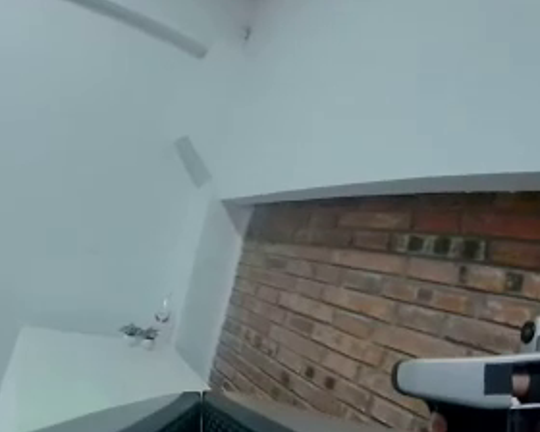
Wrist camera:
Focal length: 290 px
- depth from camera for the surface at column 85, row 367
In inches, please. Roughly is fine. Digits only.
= 26
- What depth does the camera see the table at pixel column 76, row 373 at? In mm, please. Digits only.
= 605
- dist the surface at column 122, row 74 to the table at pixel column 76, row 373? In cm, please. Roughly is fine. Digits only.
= 124
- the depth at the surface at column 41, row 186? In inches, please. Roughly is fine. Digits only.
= 36
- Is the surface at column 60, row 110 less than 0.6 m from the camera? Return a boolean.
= false
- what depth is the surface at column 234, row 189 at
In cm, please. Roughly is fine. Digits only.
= 120
